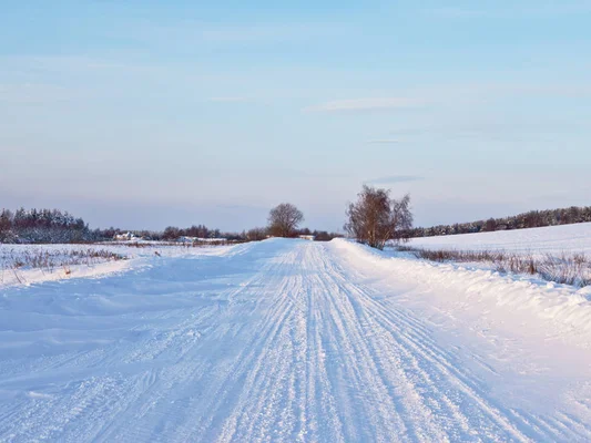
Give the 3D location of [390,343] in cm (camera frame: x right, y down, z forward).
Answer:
(136, 174, 724)

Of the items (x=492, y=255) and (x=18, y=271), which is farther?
(x=492, y=255)

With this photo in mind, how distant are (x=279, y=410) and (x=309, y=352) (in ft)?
7.37

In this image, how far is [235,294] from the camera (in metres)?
13.0

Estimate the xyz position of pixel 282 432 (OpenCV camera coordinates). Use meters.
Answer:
(-0.10, 1.62, 3.92)

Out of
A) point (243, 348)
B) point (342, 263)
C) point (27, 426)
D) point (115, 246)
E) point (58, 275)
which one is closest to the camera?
point (27, 426)

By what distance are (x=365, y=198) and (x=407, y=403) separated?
4626cm

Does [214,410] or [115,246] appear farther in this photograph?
[115,246]

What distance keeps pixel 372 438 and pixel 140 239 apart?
70.9 meters

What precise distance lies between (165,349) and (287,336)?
184cm

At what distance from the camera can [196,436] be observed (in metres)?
3.85

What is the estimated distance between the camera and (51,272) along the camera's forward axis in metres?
16.9

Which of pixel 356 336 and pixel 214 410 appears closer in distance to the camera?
pixel 214 410

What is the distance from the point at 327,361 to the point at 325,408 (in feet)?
5.60

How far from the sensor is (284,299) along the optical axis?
11.9m

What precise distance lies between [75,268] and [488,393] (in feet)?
53.5

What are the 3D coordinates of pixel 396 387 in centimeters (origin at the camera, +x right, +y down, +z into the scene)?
(102, 168, 515)

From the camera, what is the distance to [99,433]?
3905 mm

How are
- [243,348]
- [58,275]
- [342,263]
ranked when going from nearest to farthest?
[243,348]
[58,275]
[342,263]

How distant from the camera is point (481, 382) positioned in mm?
5397

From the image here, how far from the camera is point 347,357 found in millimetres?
6426

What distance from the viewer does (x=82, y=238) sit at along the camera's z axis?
67091 mm

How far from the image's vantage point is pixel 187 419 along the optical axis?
4232 mm
